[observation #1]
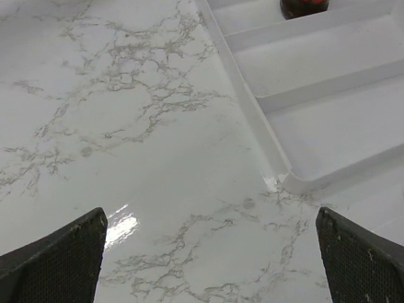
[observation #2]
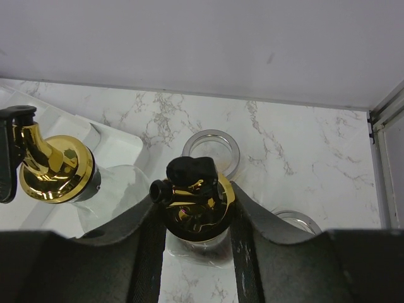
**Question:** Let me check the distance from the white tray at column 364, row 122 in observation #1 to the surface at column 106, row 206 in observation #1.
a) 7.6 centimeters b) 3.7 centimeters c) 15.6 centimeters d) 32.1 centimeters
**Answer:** d

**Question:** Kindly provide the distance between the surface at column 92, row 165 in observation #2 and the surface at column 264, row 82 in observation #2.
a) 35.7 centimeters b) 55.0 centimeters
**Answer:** a

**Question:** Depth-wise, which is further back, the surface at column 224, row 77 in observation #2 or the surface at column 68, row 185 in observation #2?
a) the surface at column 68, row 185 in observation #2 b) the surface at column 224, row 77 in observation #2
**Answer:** b

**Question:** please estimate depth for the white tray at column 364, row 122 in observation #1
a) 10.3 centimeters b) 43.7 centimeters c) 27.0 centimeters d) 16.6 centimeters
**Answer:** b

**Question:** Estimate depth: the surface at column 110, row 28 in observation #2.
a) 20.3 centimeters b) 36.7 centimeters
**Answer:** b

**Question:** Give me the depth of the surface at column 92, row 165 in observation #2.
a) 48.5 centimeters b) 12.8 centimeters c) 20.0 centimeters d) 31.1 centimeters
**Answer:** b

